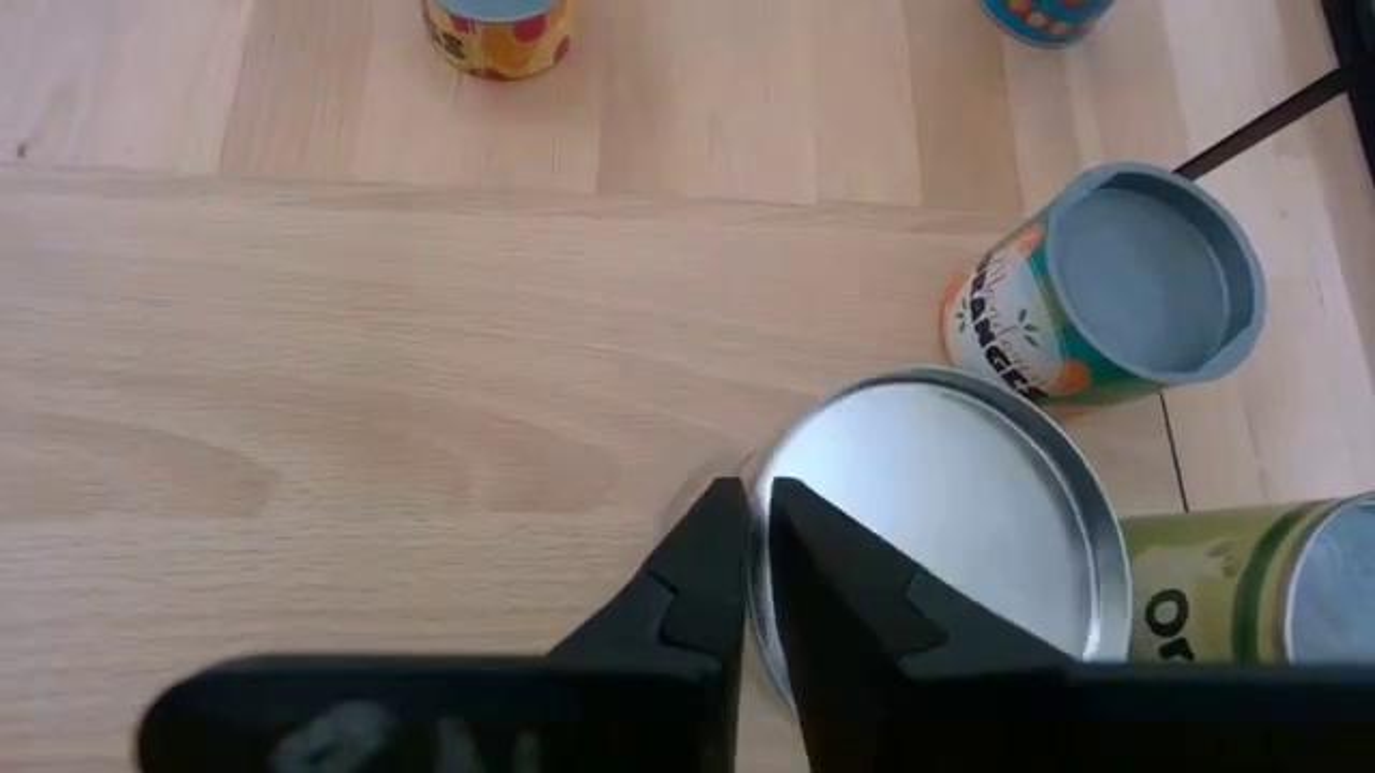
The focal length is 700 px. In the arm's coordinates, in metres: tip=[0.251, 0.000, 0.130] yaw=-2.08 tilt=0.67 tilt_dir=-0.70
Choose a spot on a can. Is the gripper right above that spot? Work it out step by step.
Can: pixel (1105, 310)
Going straight down, the gripper lands at: (677, 546)
Gap right in the image ≈ 0.109 m
Gap up in the image ≈ 0.060 m
Image right, in the arm's axes = (cos(yaw), sin(yaw)) = (cos(-2.08), sin(-2.08)) = (-0.487, -0.873)
Image up, in the arm's axes = (-sin(yaw), cos(yaw)) = (0.873, -0.487)
Move = gap right × image right + gap up × image up = 0.109 × (-0.487, -0.873) + 0.060 × (0.873, -0.487) = (-0.001, -0.124) m
Target = tip + move = (0.251, 0.000) + (-0.001, -0.124) = (0.250, -0.124) m
Length of the move = √((-0.001)² + (-0.124)²) = 0.124 m
Lined up (within 0.02 m)? 0.124 ≥ 0.02, so no
